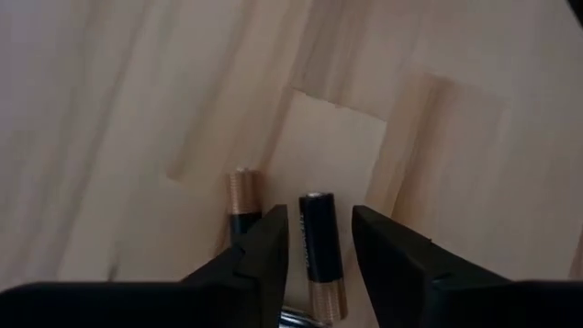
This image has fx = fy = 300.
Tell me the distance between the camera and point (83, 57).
0.125 m

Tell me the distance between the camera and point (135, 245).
0.122 m

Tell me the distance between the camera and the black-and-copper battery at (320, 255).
0.113 m

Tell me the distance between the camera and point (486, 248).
0.123 m

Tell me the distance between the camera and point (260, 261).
0.065 m

